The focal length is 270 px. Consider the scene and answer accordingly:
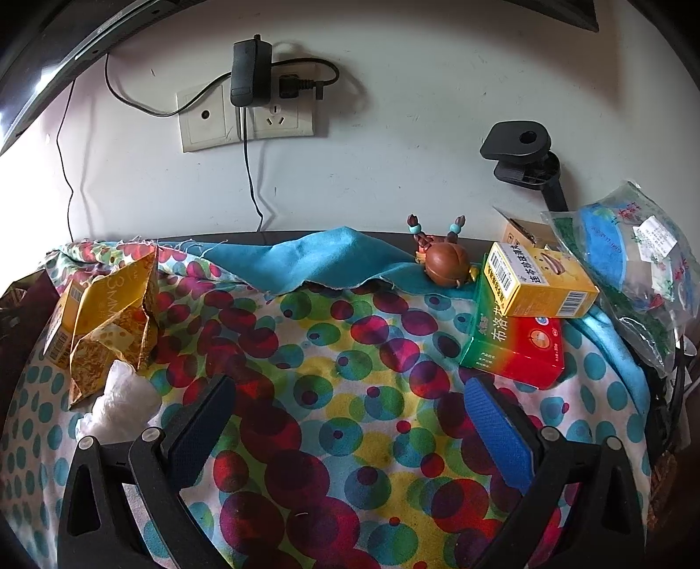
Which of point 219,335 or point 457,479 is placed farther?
point 219,335

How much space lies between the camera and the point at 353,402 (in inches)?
5.99

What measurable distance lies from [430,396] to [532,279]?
0.336 ft

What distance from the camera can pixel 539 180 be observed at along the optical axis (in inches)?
8.63

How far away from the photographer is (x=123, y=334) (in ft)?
0.445

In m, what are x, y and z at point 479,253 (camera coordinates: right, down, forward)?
(0.156, -0.039, 0.302)

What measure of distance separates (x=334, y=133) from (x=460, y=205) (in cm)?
17.3

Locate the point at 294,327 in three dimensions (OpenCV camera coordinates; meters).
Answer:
(-0.041, 0.032, 0.199)

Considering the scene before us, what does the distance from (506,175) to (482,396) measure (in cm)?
26.5

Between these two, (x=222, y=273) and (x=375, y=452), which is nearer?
(x=375, y=452)

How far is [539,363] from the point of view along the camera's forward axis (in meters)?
0.139

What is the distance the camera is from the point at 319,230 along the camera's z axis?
0.340 m

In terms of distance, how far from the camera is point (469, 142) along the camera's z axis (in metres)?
0.262

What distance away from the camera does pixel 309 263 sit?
23.5 centimetres

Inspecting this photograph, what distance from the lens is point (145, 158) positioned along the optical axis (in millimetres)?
268

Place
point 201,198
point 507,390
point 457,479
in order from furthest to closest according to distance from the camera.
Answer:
1. point 201,198
2. point 507,390
3. point 457,479

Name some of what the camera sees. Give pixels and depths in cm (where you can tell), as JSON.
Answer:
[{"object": "yellow bag", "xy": [117, 315]}, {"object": "spotted cloth", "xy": [351, 351], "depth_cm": 18.4}]

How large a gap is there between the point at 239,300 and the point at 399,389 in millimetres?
150
